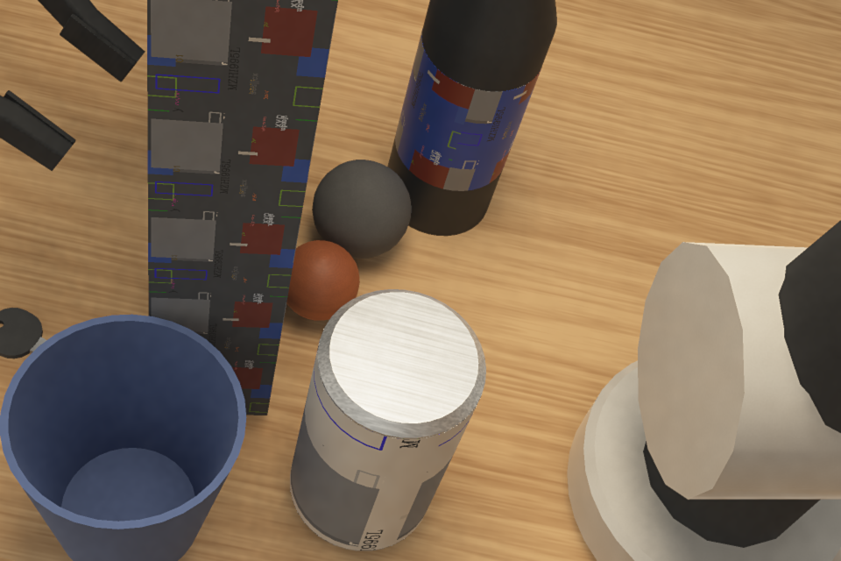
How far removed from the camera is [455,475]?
566mm

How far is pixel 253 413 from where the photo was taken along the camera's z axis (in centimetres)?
56.2

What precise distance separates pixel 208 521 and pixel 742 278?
25.7 centimetres

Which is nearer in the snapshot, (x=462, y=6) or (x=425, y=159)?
(x=462, y=6)

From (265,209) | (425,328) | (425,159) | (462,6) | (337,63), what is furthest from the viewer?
(337,63)

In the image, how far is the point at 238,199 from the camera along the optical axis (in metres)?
0.425

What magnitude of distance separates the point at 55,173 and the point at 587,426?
0.304 meters

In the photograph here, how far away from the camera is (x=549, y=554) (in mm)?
553

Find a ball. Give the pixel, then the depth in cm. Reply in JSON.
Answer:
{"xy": [321, 280], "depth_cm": 57.0}

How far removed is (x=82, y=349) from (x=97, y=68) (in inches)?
9.54

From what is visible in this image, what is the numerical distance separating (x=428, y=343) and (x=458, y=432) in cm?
3.6

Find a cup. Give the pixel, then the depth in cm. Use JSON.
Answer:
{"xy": [123, 436], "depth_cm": 53.2}

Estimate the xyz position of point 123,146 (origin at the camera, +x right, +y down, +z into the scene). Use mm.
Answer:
(-160, -72, 639)

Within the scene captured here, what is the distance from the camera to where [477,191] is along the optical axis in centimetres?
61.9

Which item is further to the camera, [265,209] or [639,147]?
[639,147]

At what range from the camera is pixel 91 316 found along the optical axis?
57.8cm

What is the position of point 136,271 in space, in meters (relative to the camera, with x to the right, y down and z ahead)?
(-0.143, -0.005, 0.597)

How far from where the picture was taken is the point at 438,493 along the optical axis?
1.836 ft

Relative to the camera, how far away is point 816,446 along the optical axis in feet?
1.420
